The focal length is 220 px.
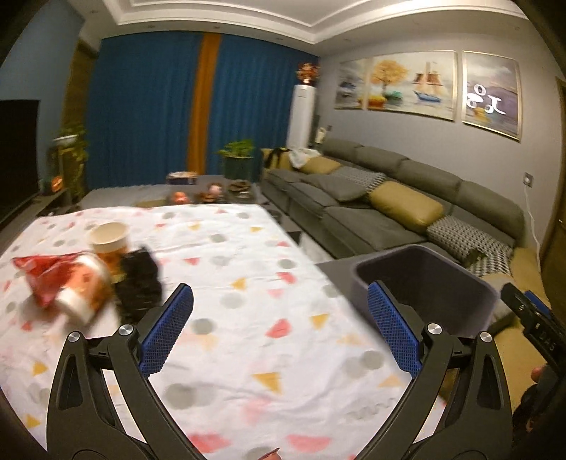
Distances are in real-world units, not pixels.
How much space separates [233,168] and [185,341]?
122.1cm

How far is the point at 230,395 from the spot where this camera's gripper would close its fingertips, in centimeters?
14.3

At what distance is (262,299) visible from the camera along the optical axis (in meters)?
0.30

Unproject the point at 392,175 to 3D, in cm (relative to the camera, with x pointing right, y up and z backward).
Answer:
(108.4, 48.7, -187.6)

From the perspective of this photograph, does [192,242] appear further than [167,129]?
No

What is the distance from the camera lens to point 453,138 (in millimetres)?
1364

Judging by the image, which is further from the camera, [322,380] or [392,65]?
[392,65]

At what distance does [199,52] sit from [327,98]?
2118mm

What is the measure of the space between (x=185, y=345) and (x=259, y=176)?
129.81 inches

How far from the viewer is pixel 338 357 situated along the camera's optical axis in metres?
0.22

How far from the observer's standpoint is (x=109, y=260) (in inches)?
9.01

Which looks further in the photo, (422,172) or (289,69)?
(289,69)

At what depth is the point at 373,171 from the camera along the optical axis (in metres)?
2.11

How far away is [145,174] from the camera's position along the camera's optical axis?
8.719 feet

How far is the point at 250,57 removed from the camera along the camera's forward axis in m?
2.57

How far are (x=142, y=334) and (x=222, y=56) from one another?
11.701ft

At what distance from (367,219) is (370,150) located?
1.13 meters

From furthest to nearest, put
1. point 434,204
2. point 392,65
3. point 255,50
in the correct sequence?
point 255,50
point 392,65
point 434,204

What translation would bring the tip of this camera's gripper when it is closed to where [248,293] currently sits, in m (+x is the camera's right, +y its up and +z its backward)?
(-0.048, -0.066, -0.173)

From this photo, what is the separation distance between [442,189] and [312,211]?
1.14 metres

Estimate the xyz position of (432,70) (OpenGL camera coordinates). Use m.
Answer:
(1.530, 1.563, -1.327)

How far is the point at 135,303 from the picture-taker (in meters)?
0.20

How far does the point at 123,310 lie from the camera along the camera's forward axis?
196 mm

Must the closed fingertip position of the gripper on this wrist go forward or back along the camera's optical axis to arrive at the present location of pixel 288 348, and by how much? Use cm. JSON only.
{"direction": "forward", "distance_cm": 9.5}

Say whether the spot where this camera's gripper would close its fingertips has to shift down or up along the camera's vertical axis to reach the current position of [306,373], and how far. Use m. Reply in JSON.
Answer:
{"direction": "down", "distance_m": 0.128}

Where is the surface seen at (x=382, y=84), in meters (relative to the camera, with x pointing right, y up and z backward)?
(1.217, 1.689, -1.965)

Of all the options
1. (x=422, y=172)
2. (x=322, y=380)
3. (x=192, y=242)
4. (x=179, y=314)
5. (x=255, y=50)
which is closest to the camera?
(x=179, y=314)
